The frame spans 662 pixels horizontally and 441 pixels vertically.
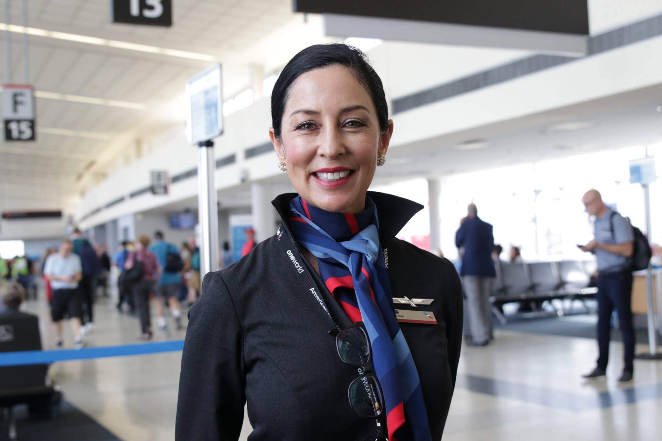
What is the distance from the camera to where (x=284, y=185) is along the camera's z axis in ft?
5.82

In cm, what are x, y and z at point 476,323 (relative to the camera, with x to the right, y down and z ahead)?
(196, 140, 842)

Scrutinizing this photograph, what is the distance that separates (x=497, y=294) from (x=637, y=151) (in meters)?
6.54

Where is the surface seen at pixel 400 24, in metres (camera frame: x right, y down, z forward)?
(0.40, -1.14, 3.62)

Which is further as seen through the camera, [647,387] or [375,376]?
[647,387]

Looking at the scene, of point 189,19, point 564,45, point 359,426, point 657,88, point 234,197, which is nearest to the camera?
point 359,426

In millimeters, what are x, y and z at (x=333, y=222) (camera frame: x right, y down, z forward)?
(5, 3, 1219)

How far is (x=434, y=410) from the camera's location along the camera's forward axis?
1.24 metres

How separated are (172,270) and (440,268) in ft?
32.0

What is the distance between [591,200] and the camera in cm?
604

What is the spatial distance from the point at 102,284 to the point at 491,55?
1848 cm

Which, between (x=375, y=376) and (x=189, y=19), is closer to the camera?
(x=375, y=376)

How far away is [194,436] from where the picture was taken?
116 cm

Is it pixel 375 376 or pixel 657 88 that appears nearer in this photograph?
pixel 375 376

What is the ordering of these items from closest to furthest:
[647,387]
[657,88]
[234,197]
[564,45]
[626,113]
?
[564,45]
[647,387]
[657,88]
[626,113]
[234,197]

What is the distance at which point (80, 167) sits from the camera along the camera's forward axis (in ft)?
123

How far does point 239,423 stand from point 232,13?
13782 millimetres

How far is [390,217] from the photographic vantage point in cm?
136

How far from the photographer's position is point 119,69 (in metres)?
18.1

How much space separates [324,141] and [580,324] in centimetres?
993

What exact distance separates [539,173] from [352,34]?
14.7 meters

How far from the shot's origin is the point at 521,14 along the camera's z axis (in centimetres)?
388

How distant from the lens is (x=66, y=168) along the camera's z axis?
1479 inches
